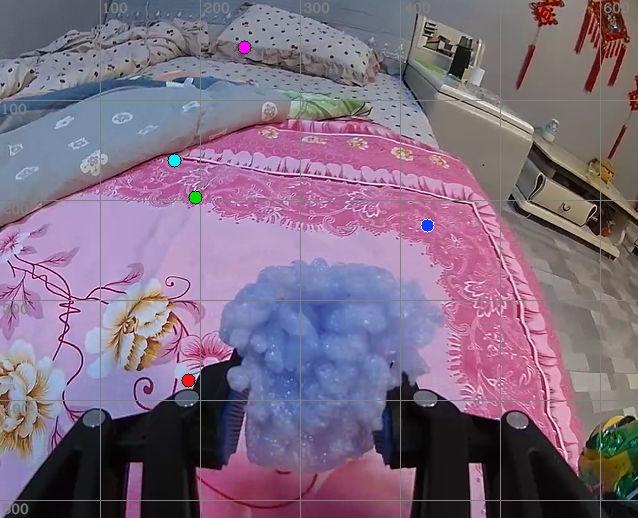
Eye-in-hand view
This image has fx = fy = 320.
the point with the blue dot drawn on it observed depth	0.430 metres
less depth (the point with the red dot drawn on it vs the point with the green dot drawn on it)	the point with the red dot drawn on it
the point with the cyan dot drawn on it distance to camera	0.453 metres
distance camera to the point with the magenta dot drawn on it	1.195 metres
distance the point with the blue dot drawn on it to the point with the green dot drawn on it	0.320 metres
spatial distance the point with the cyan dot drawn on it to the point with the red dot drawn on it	0.365 metres
